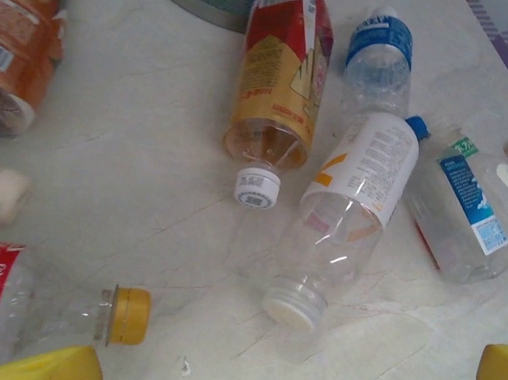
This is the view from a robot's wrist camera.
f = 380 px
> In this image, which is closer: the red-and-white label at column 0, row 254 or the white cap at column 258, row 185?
the red-and-white label
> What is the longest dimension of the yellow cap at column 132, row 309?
2.9 centimetres
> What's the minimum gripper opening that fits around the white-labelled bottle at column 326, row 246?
6.1 centimetres
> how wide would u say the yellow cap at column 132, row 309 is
1.7 centimetres
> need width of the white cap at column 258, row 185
2.9 centimetres
